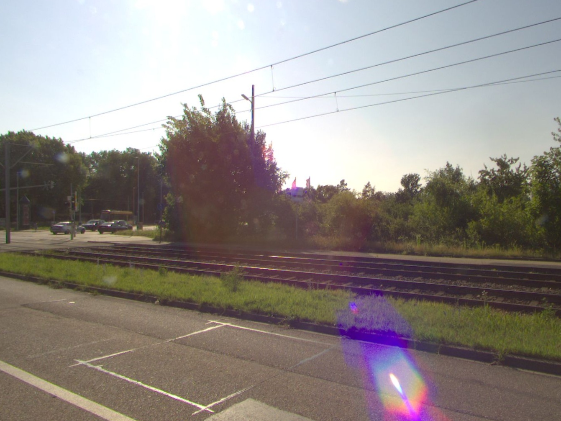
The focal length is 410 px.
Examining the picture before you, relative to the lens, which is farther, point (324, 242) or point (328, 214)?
point (328, 214)

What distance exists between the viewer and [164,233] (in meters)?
35.7

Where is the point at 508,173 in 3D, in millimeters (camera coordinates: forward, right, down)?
(35188, 20423, -3180)

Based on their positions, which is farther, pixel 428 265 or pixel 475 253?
pixel 475 253

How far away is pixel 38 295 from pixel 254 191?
880 inches

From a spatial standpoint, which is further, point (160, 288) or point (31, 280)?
point (31, 280)

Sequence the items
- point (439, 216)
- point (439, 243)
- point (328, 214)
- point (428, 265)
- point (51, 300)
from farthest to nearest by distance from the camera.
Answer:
point (328, 214)
point (439, 216)
point (439, 243)
point (428, 265)
point (51, 300)

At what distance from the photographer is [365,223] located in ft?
80.5

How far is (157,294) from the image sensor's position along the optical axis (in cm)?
844

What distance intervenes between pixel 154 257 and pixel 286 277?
756 cm

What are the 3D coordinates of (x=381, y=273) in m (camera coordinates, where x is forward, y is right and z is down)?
(12.85, 3.22, 1.95)

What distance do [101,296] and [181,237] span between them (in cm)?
2486

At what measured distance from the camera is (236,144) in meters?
29.2

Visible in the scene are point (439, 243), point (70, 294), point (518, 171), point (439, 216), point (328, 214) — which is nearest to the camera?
point (70, 294)

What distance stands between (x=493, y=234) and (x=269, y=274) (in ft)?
43.3

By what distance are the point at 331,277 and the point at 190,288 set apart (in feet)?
14.6

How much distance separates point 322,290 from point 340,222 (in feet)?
55.0

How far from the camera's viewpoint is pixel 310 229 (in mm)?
26784

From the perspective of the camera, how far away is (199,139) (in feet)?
96.4

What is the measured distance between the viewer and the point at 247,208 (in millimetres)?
30945

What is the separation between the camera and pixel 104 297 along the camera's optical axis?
345 inches

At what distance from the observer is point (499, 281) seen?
10.6m

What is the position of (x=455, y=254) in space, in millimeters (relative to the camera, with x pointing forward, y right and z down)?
(19310, 8505, 2066)
